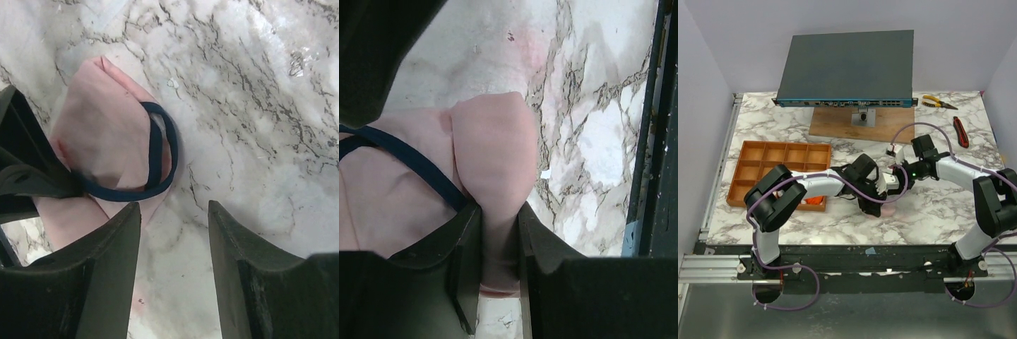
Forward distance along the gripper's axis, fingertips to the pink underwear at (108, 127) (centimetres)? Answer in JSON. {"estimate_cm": 5.4}
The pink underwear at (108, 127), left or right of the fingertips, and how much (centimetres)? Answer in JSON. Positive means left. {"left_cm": 4.2}
